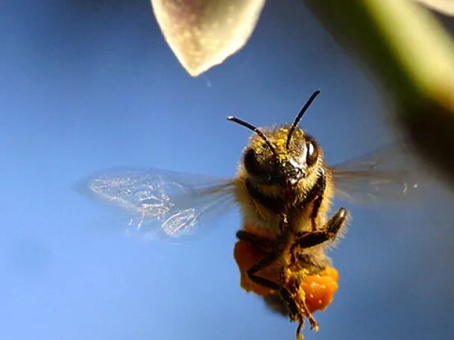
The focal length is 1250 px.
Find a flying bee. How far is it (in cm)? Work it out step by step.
Location: (268, 211)
Endpoints: (86, 186), (415, 186)
Size in the image = 415 - 86 = 329 px
Actual size ≈ 1.7 cm
Distance from the camera = focal length · actual size / size in the image = 1250 · 1.7 / 329 = 6.5 cm
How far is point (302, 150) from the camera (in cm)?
6.4
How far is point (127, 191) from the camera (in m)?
0.065
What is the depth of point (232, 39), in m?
0.049
